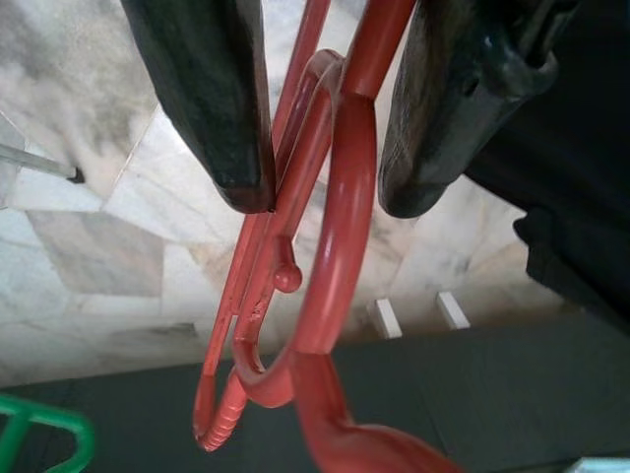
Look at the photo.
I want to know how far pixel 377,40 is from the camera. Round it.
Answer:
3 inches
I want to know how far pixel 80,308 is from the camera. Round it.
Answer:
41 inches
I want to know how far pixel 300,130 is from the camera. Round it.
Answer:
4 inches
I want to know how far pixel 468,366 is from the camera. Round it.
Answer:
34 inches
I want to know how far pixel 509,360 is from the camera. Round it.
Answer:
35 inches
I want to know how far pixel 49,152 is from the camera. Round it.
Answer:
32 inches
